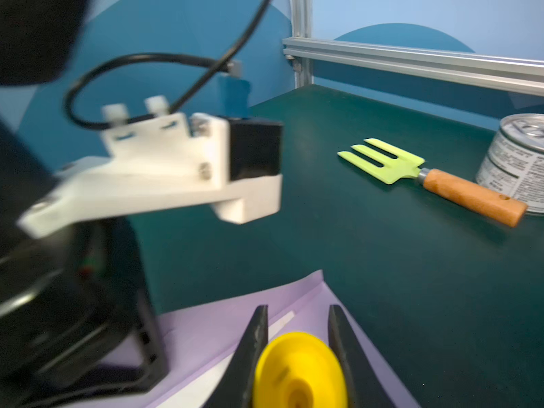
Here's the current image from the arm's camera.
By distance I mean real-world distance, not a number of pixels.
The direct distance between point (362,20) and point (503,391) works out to 53.4 centimetres.
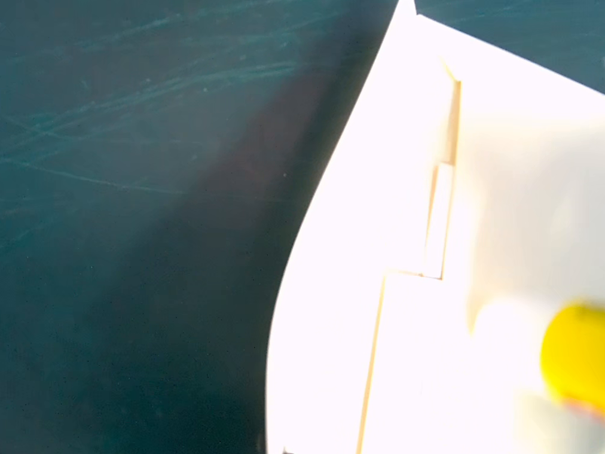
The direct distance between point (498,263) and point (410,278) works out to 3.1 centimetres.
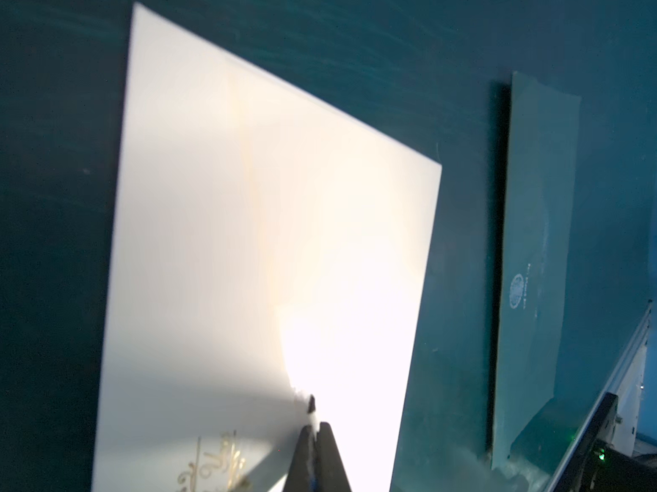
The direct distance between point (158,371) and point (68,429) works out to 2.0 centimetres.
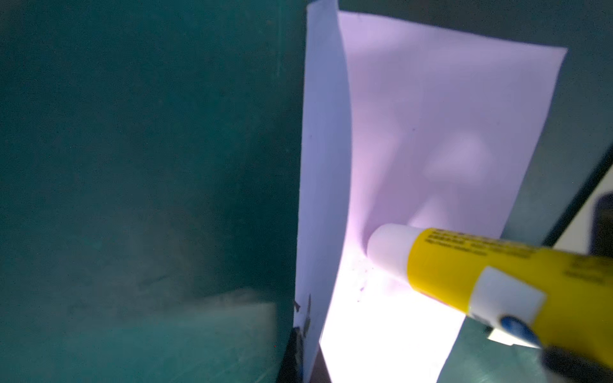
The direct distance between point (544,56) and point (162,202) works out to 16.7 centimetres.
